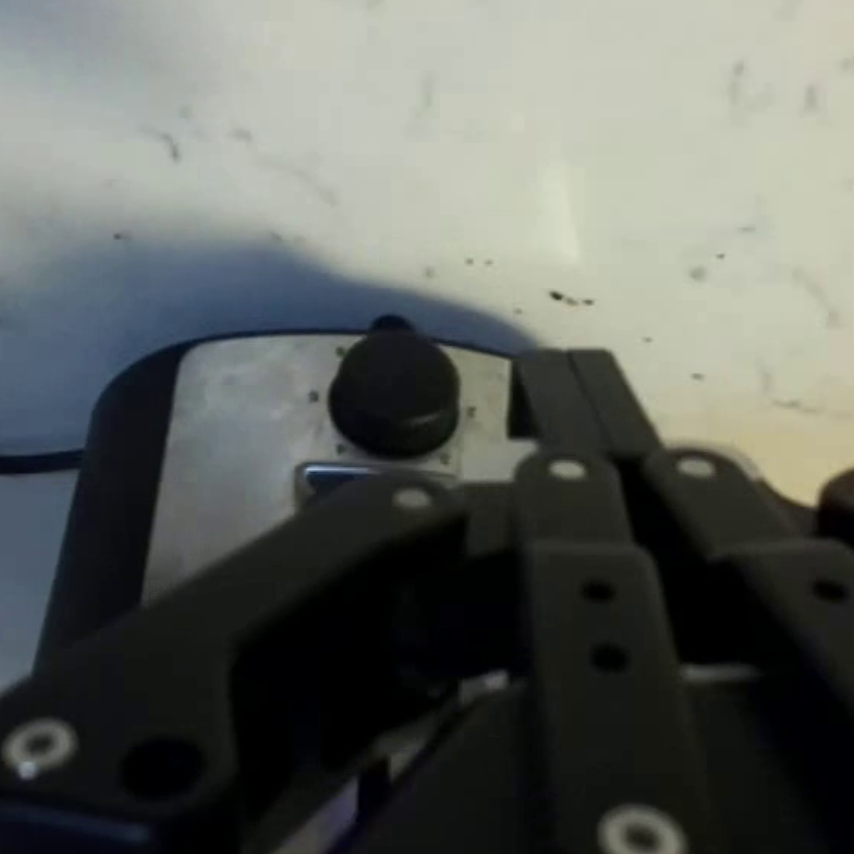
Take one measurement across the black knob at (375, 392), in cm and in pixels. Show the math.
Physical span ≈ 2.8 cm
Edges: (328, 392), (458, 392)
Span in pixels = 458 - 328 = 130 px
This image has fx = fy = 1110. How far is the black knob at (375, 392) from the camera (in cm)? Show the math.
Depth = focal length · physical span / span in pixels = 1110 · 2.8 / 130 = 23.9 cm
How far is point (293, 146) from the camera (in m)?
0.246
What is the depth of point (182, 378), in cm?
25.7
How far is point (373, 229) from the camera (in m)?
0.264
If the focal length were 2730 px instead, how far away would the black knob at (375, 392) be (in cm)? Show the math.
Depth = focal length · physical span / span in pixels = 2730 · 2.8 / 130 = 58.8 cm
